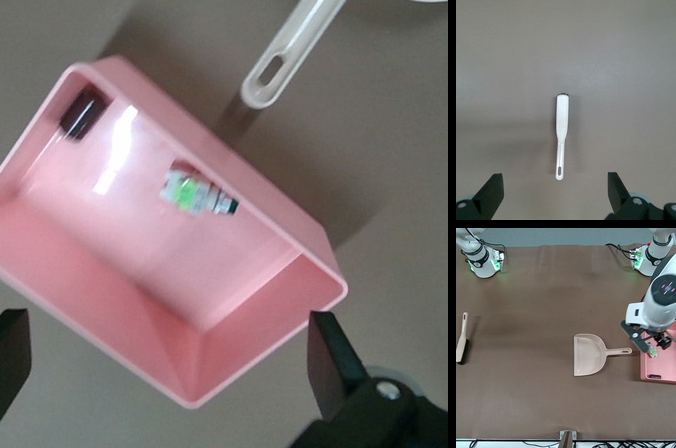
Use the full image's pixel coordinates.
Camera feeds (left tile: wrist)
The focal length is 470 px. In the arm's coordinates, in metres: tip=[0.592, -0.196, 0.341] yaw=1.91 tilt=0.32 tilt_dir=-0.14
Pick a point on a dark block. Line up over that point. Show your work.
Dark block: at (79, 115)
Spot straight below the gripper: (238, 100)
Offset right in the image: about -0.159 m
Offset up in the image: about -0.012 m
Image right, in the arm's axes = (cos(yaw), sin(yaw)) = (cos(1.91), sin(1.91)) = (-0.333, 0.943)
Image up, in the arm's axes = (-sin(yaw), cos(yaw)) = (-0.943, -0.333)
Move = offset right * image right + offset up * image up = -0.159 * (-0.333, 0.943) + (-0.012) * (-0.943, -0.333) = (0.064, -0.146) m
Target = tip + move = (0.592, -0.196) + (0.064, -0.146) = (0.656, -0.342) m
Length of the move = sqrt(0.064^2 + (-0.146)^2) = 0.159 m
Lined up to begin with (within 0.02 m)? 0.159 >= 0.02, so no
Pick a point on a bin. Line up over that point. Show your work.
Bin: at (110, 266)
Spot straight below the gripper: (238, 100)
Offset right in the image: about -0.156 m
Offset up in the image: about -0.214 m
Image right, in the arm's axes = (cos(yaw), sin(yaw)) = (cos(1.91), sin(1.91)) = (-0.333, 0.943)
Image up, in the arm's axes = (-sin(yaw), cos(yaw)) = (-0.943, -0.333)
Move = offset right * image right + offset up * image up = -0.156 * (-0.333, 0.943) + (-0.214) * (-0.943, -0.333) = (0.254, -0.076) m
Target = tip + move = (0.592, -0.196) + (0.254, -0.076) = (0.846, -0.272) m
Length of the move = sqrt(0.254^2 + (-0.076)^2) = 0.265 m
Lined up to begin with (within 0.02 m)? 0.265 >= 0.02, so no
